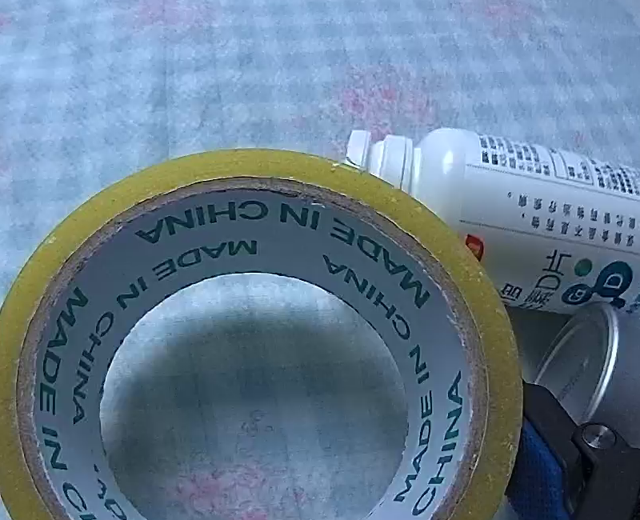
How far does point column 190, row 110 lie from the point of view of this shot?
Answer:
17.7 centimeters
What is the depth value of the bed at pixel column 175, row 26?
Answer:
19.7 centimeters
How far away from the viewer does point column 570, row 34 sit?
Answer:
22.8 centimeters
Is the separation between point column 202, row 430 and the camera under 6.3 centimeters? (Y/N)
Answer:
N
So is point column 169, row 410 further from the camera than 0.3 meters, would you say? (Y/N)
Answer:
N
